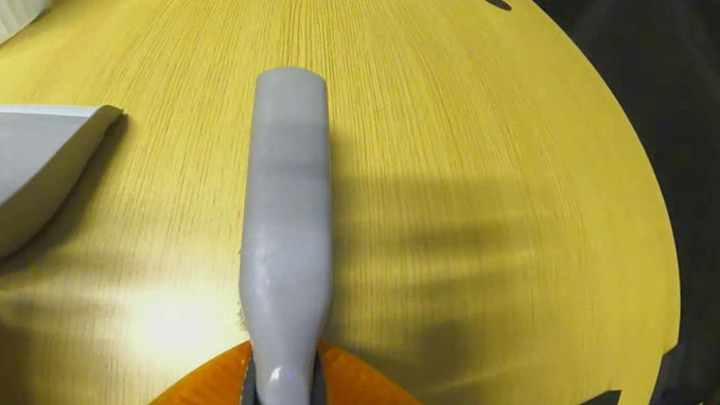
| point-to-point distance the small grey broom @ [285, 206]–point [209, 2] | 33.3 cm |
| closer to viewer point [555, 348] vs the small grey broom @ [285, 206] | the small grey broom @ [285, 206] |
| point [209, 2] or point [497, 313] nearer camera | point [497, 313] |
| 3D distance between point [555, 348] and point [497, 313] | 7.0 cm |
